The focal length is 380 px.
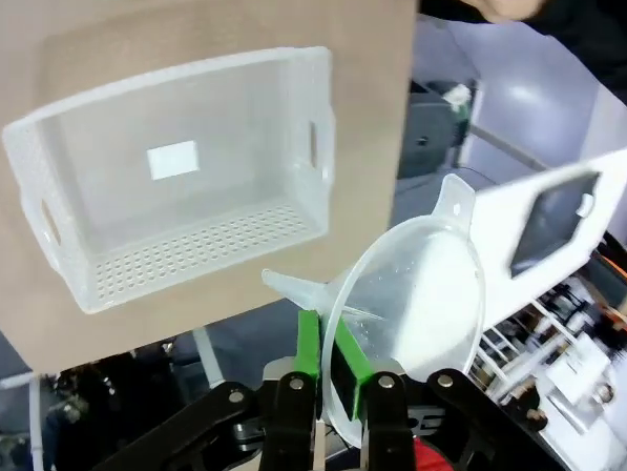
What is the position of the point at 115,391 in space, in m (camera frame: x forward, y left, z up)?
(1.374, 0.854, -0.667)

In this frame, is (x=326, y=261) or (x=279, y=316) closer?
(x=326, y=261)

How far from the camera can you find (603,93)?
241.3 centimetres

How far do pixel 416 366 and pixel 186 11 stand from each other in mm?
347

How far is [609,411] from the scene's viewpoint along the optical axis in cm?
361.7

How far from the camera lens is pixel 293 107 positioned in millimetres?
406

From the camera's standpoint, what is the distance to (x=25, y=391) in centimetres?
144.9

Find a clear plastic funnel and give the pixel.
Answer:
[421, 287]

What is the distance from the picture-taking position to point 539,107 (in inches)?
82.87

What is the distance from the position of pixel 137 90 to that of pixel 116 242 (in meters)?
0.18

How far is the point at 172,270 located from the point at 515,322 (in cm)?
438.5

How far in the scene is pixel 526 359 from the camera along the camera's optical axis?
3.08 meters

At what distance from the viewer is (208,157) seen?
1.311 feet

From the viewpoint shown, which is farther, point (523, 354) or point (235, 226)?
point (523, 354)

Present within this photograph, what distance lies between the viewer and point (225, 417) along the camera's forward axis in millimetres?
88

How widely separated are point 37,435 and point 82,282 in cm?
150.0

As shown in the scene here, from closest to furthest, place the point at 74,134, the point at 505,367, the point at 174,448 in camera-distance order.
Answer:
the point at 174,448
the point at 74,134
the point at 505,367

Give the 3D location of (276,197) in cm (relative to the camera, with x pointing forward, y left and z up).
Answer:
(47.3, 4.6, 4.8)
